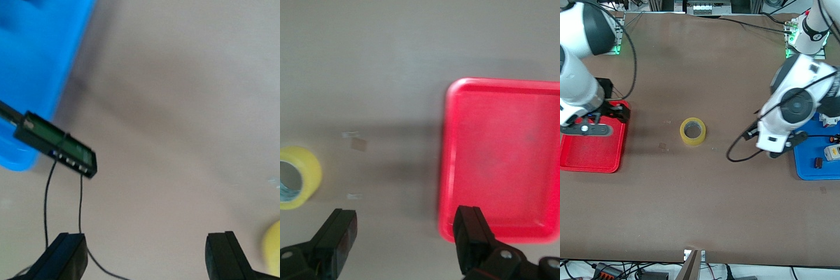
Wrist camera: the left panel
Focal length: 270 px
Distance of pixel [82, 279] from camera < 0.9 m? yes
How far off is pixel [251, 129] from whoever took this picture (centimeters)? 36.4 cm
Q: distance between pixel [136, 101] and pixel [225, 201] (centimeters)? 20.2 cm
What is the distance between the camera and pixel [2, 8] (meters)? 0.390 m
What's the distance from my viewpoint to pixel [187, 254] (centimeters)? 45.4 cm
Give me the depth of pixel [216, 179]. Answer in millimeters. 399 mm
